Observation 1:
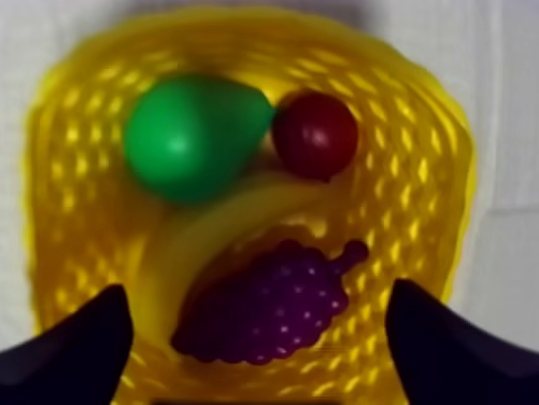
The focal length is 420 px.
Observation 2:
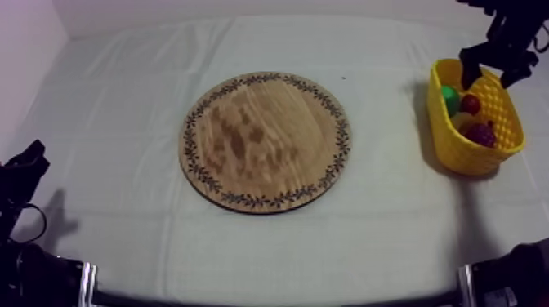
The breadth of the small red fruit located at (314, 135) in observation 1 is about 4.5cm.
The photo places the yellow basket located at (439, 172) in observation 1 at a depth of 18.8cm.
